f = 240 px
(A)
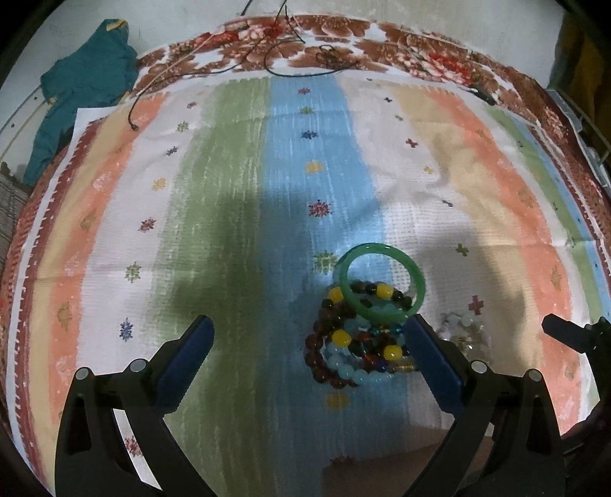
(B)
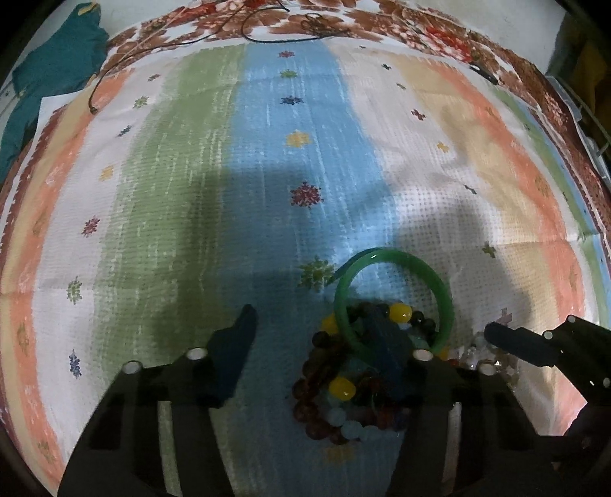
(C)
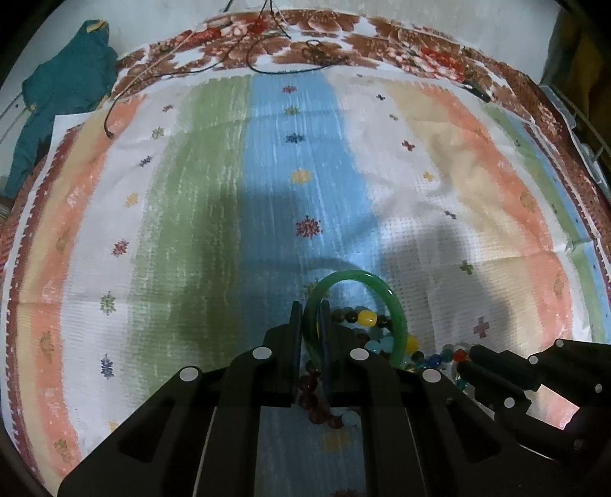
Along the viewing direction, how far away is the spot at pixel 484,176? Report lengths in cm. 24.0
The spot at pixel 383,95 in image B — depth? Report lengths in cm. 21.4
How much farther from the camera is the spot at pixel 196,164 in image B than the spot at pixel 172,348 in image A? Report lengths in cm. 8.5
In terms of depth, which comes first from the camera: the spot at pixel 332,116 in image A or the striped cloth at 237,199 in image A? striped cloth at 237,199 in image A
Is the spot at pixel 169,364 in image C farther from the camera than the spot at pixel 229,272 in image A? No
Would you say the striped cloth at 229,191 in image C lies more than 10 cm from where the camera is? Yes
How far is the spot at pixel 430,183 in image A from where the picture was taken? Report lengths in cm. 24.1
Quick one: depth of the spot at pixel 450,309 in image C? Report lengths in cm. 16.7
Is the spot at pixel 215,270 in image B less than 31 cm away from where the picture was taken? Yes
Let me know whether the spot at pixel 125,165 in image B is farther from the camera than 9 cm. Yes
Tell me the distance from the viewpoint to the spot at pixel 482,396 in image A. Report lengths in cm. 4.9
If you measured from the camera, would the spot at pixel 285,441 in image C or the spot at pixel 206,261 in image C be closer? spot at pixel 285,441 in image C
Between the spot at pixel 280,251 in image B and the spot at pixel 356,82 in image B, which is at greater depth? spot at pixel 356,82 in image B
